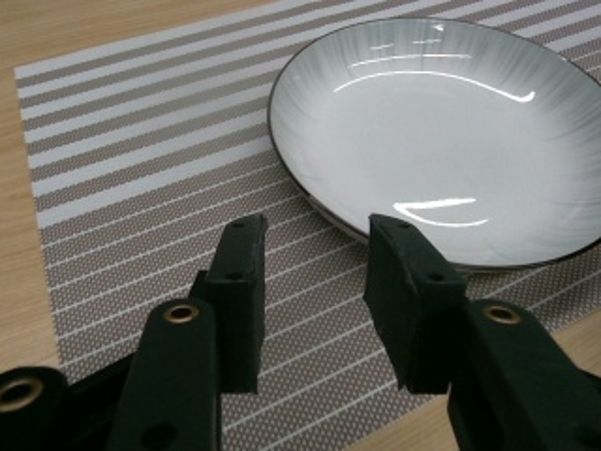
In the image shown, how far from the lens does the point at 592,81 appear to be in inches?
8.85

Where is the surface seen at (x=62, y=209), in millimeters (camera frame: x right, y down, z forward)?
(-125, -8, 208)

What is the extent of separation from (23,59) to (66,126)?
89 mm

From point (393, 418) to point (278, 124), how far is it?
14.4 centimetres

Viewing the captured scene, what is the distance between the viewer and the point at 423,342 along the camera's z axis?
0.253 ft

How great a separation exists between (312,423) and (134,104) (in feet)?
0.703

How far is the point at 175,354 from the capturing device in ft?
0.196

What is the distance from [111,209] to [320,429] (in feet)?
0.483

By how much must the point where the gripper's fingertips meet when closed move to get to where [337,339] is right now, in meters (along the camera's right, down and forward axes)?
(0.012, 0.041, 0.061)

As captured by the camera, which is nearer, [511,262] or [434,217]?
[511,262]

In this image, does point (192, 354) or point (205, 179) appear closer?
point (192, 354)

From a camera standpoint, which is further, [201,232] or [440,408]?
[201,232]

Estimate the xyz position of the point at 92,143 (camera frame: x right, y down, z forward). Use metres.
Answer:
(-0.123, -0.049, 0.236)

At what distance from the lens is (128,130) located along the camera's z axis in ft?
0.795

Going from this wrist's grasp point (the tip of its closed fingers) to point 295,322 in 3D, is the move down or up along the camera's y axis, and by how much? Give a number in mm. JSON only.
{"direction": "down", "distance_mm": 35}

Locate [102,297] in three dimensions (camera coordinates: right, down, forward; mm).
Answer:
(-91, 33, 181)

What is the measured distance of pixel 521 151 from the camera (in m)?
0.231

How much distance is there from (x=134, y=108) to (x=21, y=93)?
81 mm

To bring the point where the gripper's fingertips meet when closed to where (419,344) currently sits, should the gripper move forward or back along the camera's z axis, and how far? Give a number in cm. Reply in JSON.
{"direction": "back", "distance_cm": 3.7}

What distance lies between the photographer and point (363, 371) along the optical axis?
16.8 cm

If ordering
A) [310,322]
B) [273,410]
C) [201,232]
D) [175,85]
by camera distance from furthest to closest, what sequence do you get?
[175,85]
[201,232]
[310,322]
[273,410]

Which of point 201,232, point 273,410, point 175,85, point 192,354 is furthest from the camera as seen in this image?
point 175,85

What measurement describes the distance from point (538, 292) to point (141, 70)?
27.1 cm

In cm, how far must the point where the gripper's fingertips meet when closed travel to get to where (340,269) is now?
8.2

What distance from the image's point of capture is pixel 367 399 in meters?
0.162

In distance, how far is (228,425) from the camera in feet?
0.506

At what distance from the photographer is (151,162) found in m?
0.228
